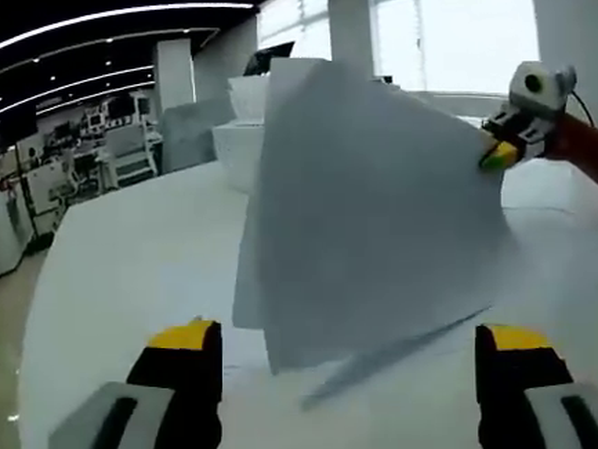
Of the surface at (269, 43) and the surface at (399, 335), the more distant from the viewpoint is the surface at (269, 43).
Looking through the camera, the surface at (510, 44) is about 1.60 meters away.
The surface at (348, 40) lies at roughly 2.81 meters from the camera.
